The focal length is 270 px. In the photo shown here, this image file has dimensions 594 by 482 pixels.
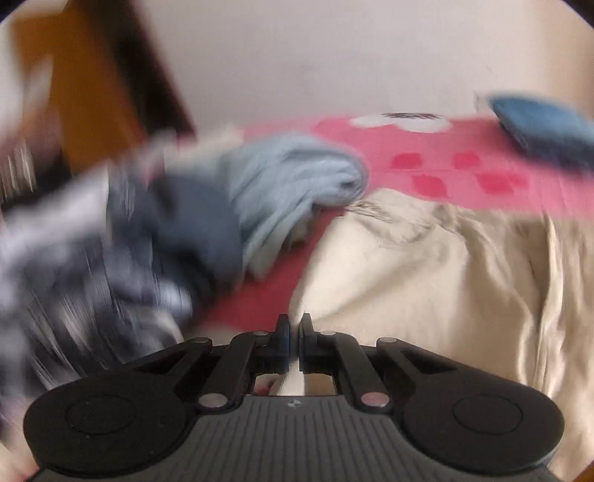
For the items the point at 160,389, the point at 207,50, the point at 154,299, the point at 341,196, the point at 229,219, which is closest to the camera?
the point at 160,389

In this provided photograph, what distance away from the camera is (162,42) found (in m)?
1.082

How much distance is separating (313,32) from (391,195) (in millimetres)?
1077

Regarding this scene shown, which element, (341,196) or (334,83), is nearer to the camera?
(341,196)

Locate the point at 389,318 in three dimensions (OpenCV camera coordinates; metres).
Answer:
(0.050, 0.032, 0.138)

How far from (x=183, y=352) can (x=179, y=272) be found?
3.91 inches

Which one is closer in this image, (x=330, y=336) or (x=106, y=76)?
(x=330, y=336)

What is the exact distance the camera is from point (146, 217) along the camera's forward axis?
151 millimetres

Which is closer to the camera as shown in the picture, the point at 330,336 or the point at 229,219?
the point at 330,336

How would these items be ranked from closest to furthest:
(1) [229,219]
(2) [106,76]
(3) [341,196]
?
(1) [229,219] < (3) [341,196] < (2) [106,76]

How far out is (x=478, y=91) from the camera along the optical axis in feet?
2.508

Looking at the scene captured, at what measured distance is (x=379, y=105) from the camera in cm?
101.7

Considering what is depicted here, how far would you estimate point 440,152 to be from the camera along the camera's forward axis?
10.90 inches

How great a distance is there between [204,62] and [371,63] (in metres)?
0.859

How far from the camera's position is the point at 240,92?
121.6cm

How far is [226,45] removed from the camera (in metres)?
1.020

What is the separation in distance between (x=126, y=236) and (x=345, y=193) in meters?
0.182

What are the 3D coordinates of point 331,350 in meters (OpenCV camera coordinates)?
(0.012, 0.030, 0.088)

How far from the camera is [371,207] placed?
22.1 cm

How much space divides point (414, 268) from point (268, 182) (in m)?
0.126

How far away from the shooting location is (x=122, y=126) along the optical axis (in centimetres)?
156.6

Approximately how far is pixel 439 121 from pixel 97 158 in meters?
1.921

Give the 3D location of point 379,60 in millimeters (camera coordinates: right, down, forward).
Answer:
(338, -786, 858)
